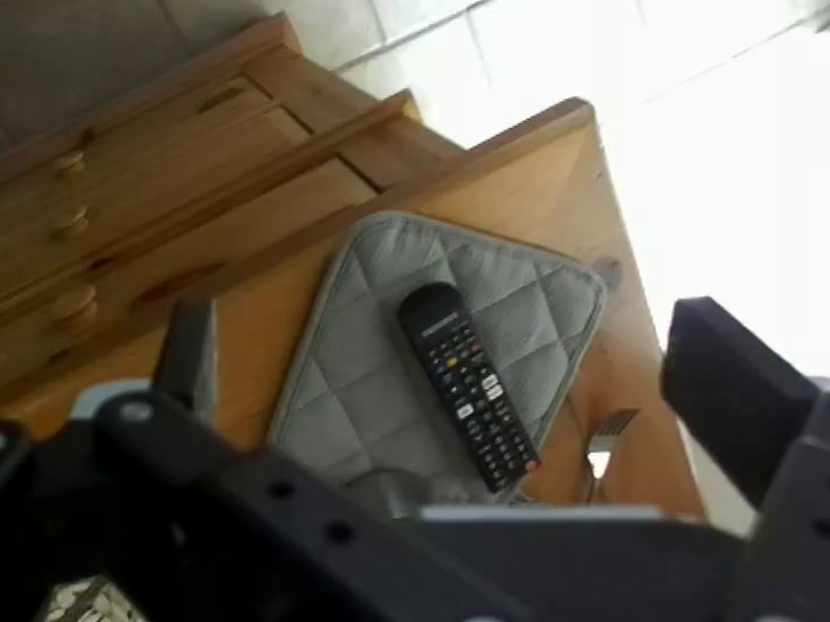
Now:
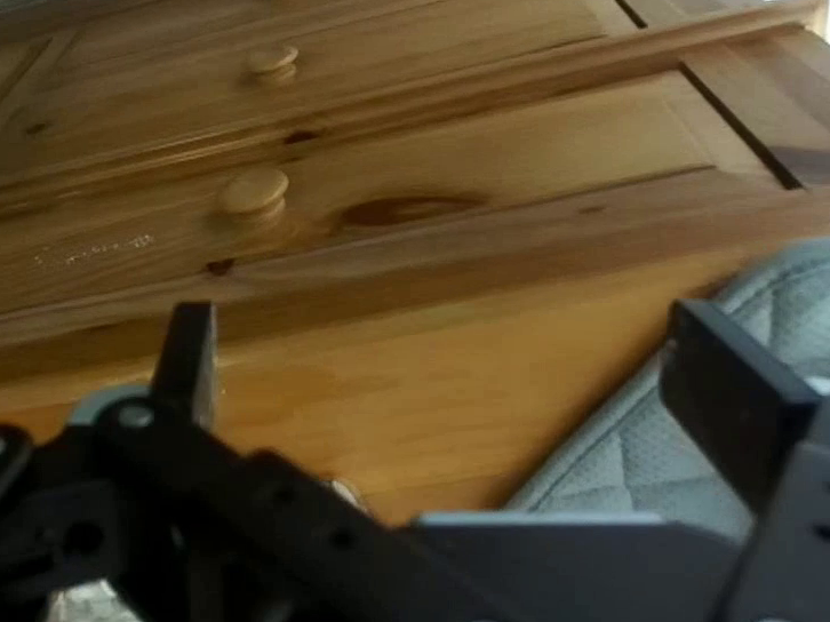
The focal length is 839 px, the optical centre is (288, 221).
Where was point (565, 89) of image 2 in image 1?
[270, 186]
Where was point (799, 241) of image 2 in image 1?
[360, 221]
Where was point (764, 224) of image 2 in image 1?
[344, 218]
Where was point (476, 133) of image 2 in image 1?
[217, 227]
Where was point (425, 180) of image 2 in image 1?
[188, 263]
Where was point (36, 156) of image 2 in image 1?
out of view
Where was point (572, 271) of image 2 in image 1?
[255, 270]
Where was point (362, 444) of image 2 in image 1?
hidden
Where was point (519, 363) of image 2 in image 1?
[244, 332]
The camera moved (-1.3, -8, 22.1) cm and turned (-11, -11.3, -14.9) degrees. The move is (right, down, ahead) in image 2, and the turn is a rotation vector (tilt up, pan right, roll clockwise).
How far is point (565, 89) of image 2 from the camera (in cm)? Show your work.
Match in image 1: (270, 186)
Lens distortion: small
Corrected for the turn = (270, 186) rotated by (11, 11.3, 14.9) degrees = (469, 39)
Disparity in x = 469 - 565 = -96 px
Pixels from centre = 469 - 288 = 181 px
Depth = (focal length * move right - pixels from centre * move ahead) / disparity = (839 * (-1.3) - 181 * 22.1) / (-96) = (-1090.7 - 4000.1) / (-96) = -5090.8 / (-96) = 53.0 cm
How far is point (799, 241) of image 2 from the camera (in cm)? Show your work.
Match in image 1: (360, 221)
Lens distortion: small
Corrected for the turn = (360, 221) rotated by (11, 11.3, 14.9) degrees = (552, 98)
Disparity in x = 552 - 799 = -247 px
Pixels from centre = 552 - 288 = 264 px
Depth = (focal length * move right - pixels from centre * move ahead) / disparity = (839 * (-1.3) - 264 * 22.1) / (-247) = (-1090.7 - 5834.4) / (-247) = -6925.1 / (-247) = 28.0 cm
